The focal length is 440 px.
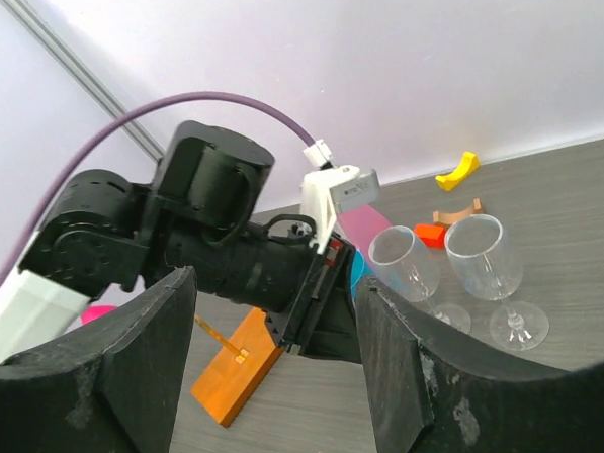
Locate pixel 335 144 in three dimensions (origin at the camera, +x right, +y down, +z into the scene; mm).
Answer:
(67, -168, 902)

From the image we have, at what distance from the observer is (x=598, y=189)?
626mm

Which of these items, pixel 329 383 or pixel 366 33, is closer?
pixel 329 383

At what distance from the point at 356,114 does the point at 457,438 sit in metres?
0.808

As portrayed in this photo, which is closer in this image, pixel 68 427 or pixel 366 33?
pixel 68 427

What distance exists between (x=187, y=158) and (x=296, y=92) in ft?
1.978

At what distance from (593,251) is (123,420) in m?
0.633

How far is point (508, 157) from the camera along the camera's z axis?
774 mm

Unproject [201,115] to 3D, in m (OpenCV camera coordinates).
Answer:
(-0.222, -0.244, 0.957)

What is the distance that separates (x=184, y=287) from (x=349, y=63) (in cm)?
70.2

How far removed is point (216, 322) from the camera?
2.997 feet

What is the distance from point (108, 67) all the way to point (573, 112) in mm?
898

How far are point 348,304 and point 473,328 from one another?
1.005 feet

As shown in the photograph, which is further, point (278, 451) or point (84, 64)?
point (84, 64)

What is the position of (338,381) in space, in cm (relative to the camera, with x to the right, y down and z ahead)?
(5.3, 22.9, 64.4)

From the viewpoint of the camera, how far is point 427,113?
781 mm

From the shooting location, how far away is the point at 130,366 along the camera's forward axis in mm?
83

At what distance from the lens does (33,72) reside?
87.9 cm

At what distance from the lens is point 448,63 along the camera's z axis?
2.303 ft

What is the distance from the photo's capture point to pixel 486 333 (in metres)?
0.571

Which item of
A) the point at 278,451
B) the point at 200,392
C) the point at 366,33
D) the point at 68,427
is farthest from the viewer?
the point at 200,392

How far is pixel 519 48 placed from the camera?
0.653 m

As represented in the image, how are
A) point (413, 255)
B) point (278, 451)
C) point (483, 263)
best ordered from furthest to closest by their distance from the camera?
1. point (278, 451)
2. point (413, 255)
3. point (483, 263)
